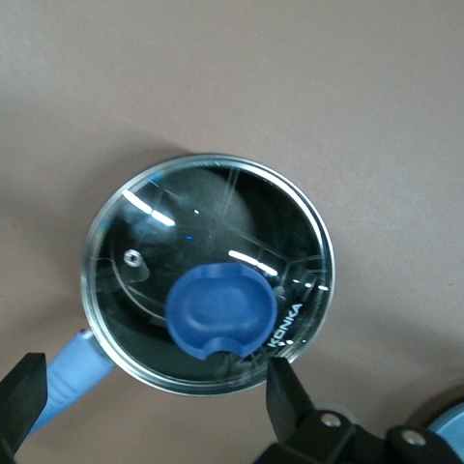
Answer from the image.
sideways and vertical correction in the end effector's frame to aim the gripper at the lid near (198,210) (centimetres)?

right: 2.4 centimeters / up: 7.1 centimeters

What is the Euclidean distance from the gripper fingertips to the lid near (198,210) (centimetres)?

16.2 centimeters

